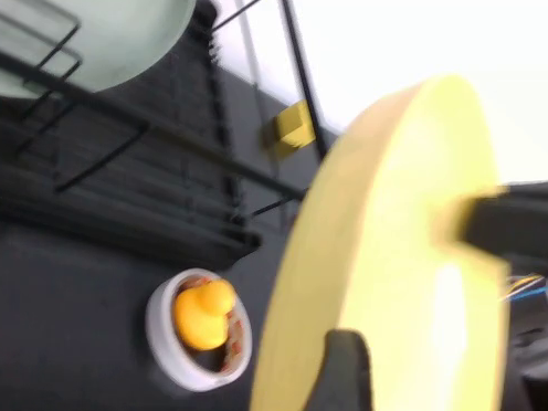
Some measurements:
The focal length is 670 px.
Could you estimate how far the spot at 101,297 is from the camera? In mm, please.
487 mm
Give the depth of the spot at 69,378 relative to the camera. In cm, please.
43.6 cm
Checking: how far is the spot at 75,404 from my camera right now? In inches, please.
17.0 in
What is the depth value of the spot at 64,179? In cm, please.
48.9 cm
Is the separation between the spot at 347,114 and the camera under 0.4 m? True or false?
false
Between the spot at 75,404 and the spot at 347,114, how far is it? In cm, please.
53.2 cm
